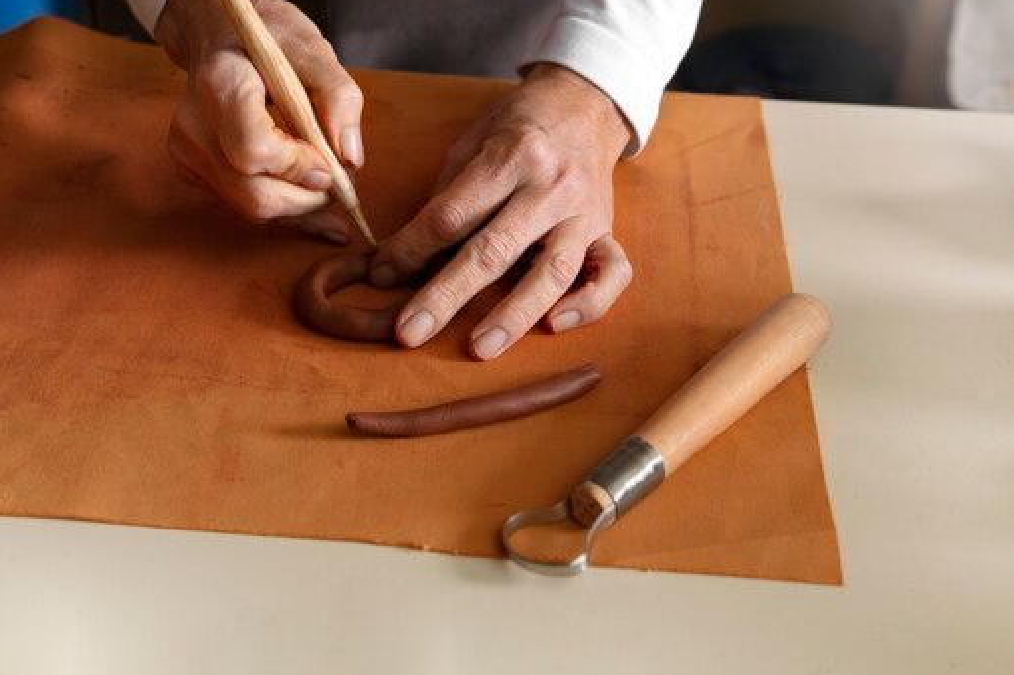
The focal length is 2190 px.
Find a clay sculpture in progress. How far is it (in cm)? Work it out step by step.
Pixel: (337, 311)
Opposite edges: (305, 274), (393, 339)
Size in the image = sqrt((393 - 305)**2 + (339 - 274)**2) = 109 px
True size ~ 4.7 cm
Depth = focal length * true size / size in the image = 2190 * 4.7 / 109 = 94.4 cm
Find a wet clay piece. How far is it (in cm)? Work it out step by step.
Pixel: (478, 408)
Opposite edges: (353, 430), (599, 381)
Size in the image = sqrt((599 - 353)**2 + (430 - 381)**2) = 251 px
True size ~ 10.3 cm
Depth = focal length * true size / size in the image = 2190 * 10.3 / 251 = 89.9 cm
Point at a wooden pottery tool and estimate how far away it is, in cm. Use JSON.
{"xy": [270, 56], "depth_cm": 94.7}
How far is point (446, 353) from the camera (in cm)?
93.9
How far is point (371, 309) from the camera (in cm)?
95.9
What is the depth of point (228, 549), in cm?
85.4
